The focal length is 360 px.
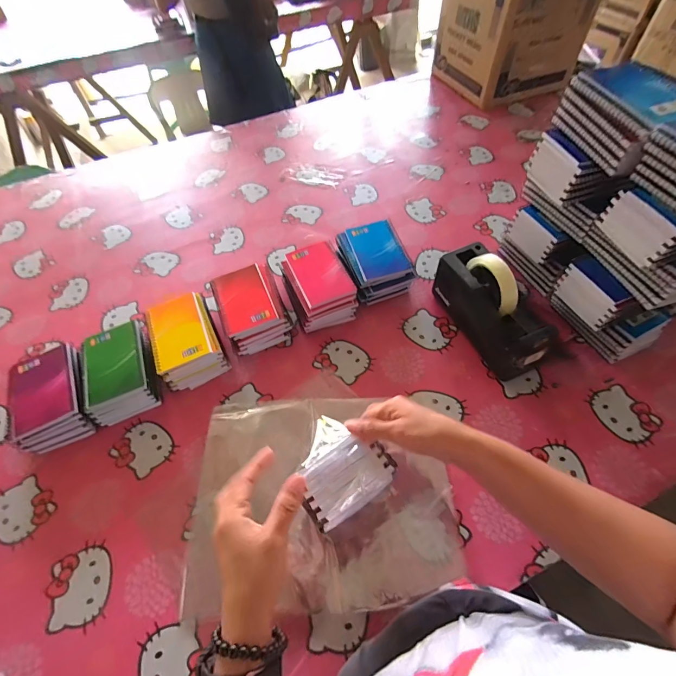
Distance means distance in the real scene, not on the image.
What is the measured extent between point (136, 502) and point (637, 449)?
66.8 cm

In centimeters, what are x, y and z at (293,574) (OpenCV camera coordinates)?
(-5.5, 29.3, 44.1)

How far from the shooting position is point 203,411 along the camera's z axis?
1.761ft

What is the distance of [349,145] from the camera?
933 millimetres

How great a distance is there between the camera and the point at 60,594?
0.421 meters

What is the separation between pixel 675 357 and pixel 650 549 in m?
0.394

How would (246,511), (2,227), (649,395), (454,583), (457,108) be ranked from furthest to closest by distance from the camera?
(457,108)
(2,227)
(649,395)
(454,583)
(246,511)

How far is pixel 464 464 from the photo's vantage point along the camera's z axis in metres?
0.342

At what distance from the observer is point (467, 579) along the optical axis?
403 millimetres

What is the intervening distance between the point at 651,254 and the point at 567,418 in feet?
0.759

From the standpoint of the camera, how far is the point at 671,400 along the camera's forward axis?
1.684ft

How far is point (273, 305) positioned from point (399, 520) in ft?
1.172

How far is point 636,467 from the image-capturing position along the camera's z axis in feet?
1.511

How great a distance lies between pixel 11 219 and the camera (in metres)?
0.834

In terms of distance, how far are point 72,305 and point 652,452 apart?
3.159ft

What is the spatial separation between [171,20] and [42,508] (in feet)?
6.482

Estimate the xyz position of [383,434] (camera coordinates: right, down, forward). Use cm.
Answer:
(4.6, 9.6, 35.5)

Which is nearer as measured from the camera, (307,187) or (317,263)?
(317,263)

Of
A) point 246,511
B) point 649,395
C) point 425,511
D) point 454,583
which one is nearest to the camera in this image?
point 246,511

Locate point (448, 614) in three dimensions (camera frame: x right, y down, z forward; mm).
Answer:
(99, 248, 319)

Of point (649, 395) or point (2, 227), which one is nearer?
point (649, 395)

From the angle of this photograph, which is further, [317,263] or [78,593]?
[317,263]

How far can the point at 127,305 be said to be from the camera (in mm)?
662
